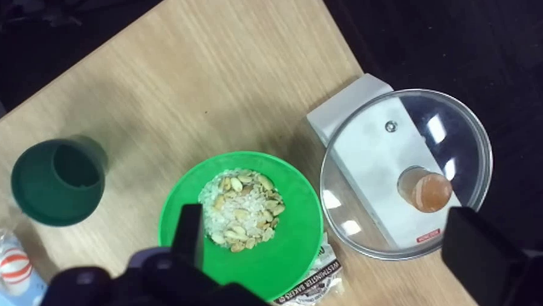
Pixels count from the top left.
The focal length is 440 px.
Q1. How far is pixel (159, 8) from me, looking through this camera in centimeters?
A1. 42.9 centimetres.

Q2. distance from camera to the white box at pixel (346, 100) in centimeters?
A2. 45.2 centimetres.

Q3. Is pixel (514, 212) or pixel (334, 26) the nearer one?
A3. Pixel (334, 26).

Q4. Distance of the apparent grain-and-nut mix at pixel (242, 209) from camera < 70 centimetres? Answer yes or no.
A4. Yes.

